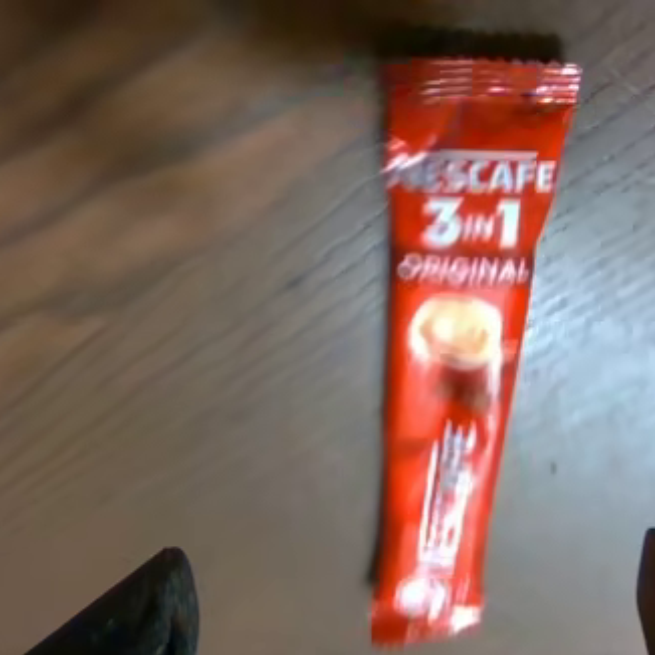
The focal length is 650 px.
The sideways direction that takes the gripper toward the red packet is right.
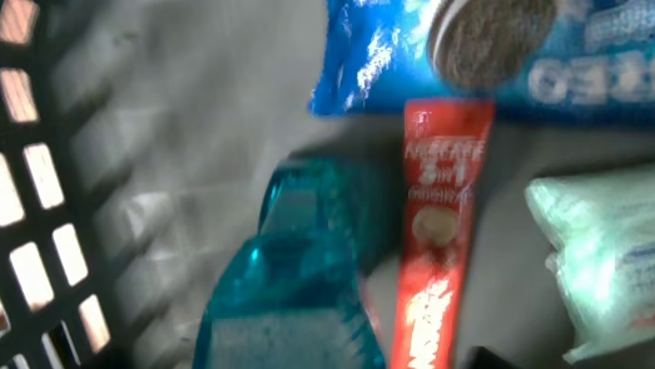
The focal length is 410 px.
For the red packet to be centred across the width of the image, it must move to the left.
